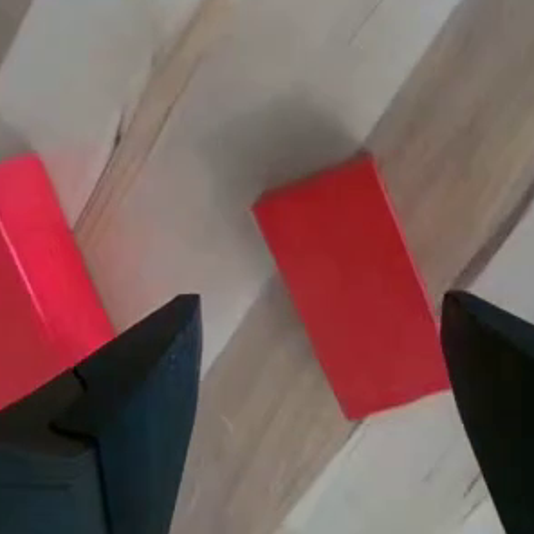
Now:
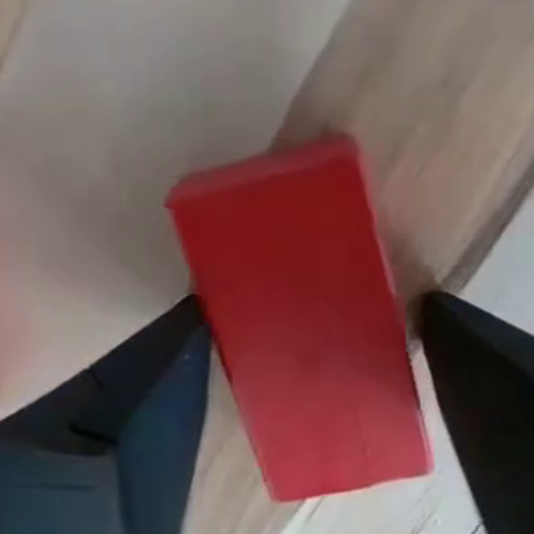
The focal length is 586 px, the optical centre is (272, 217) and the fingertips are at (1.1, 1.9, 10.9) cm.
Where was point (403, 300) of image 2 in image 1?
[428, 284]
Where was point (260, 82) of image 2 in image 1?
[344, 119]
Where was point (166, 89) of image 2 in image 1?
[279, 124]
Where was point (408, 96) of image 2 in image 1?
[445, 136]
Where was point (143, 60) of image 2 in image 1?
[267, 105]
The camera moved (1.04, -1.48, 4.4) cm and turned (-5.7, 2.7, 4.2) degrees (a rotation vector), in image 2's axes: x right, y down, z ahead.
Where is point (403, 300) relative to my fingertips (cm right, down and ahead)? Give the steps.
Same point in image 1: (428, 284)
Lens distortion: small
Corrected for the turn = (428, 284) rotated by (5.7, -2.7, -4.2) degrees = (400, 215)
Disparity in y = 215 - 300 = -85 px
Pixels from centre = 215 - 217 = -2 px
Depth = (focal length * move down - pixels from centre * move ahead) / disparity = (586 * (-1.48) - (-2) * 4.4) / (-85) = (-867.28 - (-8.8)) / (-85) = -858.48 / (-85) = 10.1 cm
Right of the camera = (x - centre x) * depth / focal length = (403 - 272) * 10.1 / 586 = 2.3 cm
Down from the camera = (y - centre y) * depth / focal length = (300 - 217) * 10.1 / 586 = 1.4 cm
From the fingertips = (right, down, depth) - fingertips = (2.3, 1.4, 10.1) - (1.1, 1.9, 10.9) = (1.2, -0.5, -0.8) cm
Between the fingers? yes
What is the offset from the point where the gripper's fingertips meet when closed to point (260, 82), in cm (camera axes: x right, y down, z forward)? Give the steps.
Same point in image 1: (344, 119)
Lens distortion: small
Corrected for the turn = (344, 119) rotated by (5.7, -2.7, -4.2) degrees = (308, 54)
Disparity in x = 308 - 260 = 48 px
Pixels from centre = 308 - 272 = 36 px
Depth = (focal length * move right - pixels from centre * move ahead) / disparity = (586 * 1.04 - 36 * 4.4) / 48 = (609.44 - 158.4) / 48 = 451.04 / 48 = 9.4 cm
Right of the camera = (x - centre x) * depth / focal length = (260 - 272) * 9.4 / 586 = -0.2 cm
Down from the camera = (y - centre y) * depth / focal length = (82 - 217) * 9.4 / 586 = -2.2 cm
From the fingertips = (right, down, depth) - fingertips = (-0.2, -2.2, 9.4) - (1.1, 1.9, 10.9) = (-1.3, -4.1, -1.5) cm
Between the fingers? no
